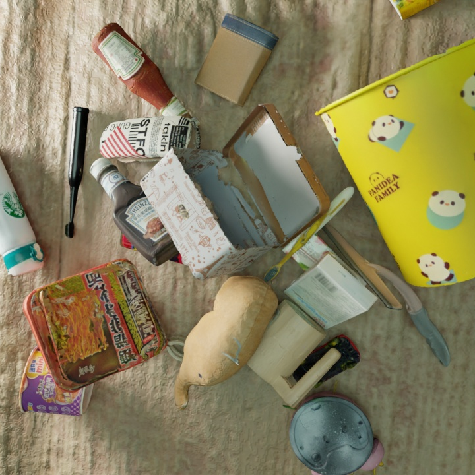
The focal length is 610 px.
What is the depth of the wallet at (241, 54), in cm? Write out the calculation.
Edge pixels: (253, 23), (217, 95)
True size ≈ 12.0 cm
Apparent size = √((253 - 217)² + (95 - 23)²) = 80 px
Depth = focal length × true size / apparent size = 610 × 12.0 / 80 = 91.5 cm
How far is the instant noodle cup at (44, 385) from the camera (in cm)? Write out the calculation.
Edge pixels: (20, 384), (94, 384)
True size ≈ 11.9 cm
Apparent size = 94 - 20 = 74 px
Depth = focal length × true size / apparent size = 610 × 11.9 / 74 = 98.1 cm
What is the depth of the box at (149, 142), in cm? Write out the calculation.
Edge pixels: (99, 143), (200, 136)
True size ≈ 15.5 cm
Apparent size = √((200 - 99)² + (143 - 136)²) = 101 px
Depth = focal length × true size / apparent size = 610 × 15.5 / 101 = 93.6 cm
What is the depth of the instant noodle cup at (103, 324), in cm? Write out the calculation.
Edge pixels: (38, 346), (150, 301)
True size ≈ 18.6 cm
Apparent size = √((150 - 38)² + (346 - 301)²) = 121 px
Depth = focal length × true size / apparent size = 610 × 18.6 / 121 = 93.8 cm
